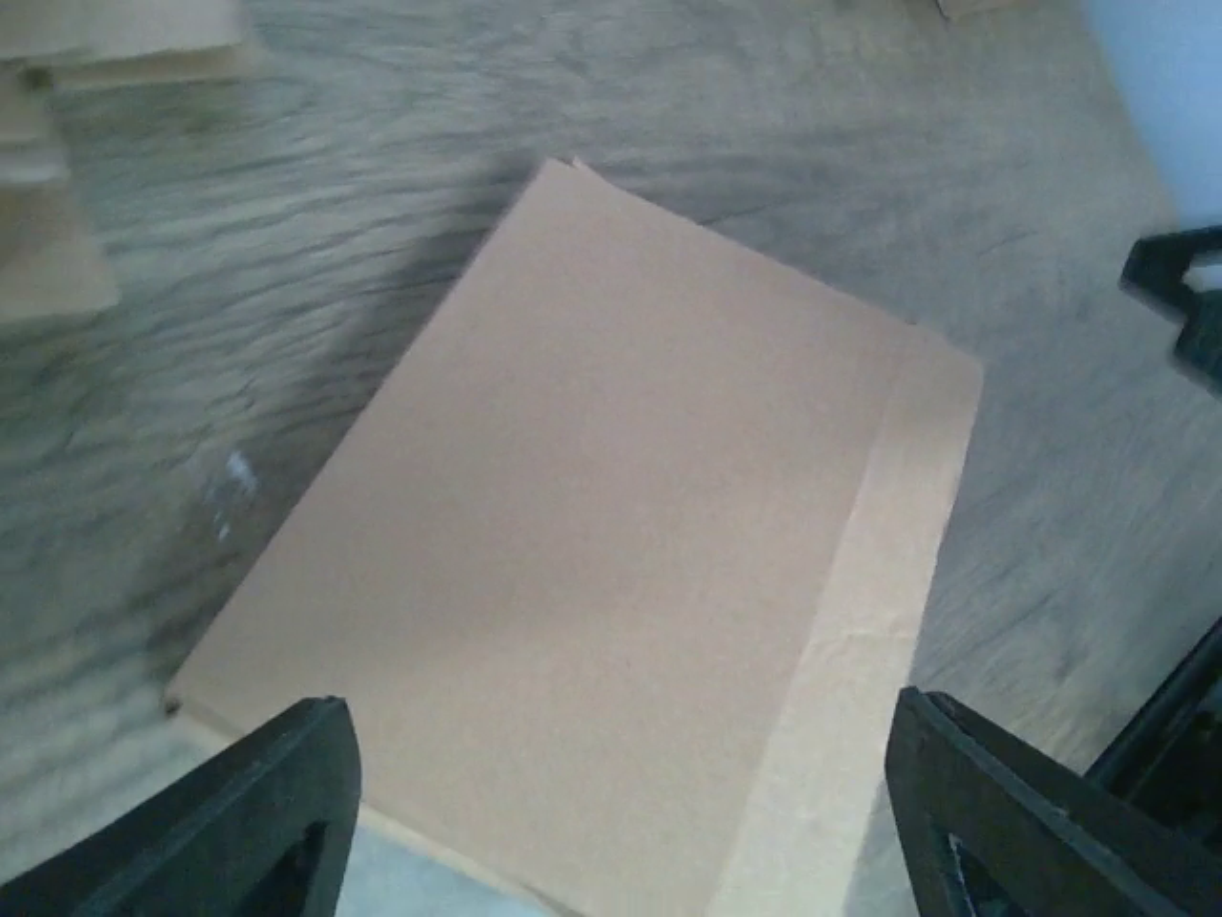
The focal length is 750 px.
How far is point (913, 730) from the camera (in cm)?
8.9
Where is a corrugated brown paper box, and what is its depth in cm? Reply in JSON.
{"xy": [604, 572], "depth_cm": 19.2}
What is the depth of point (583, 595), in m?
0.19
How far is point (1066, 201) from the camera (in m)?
0.45
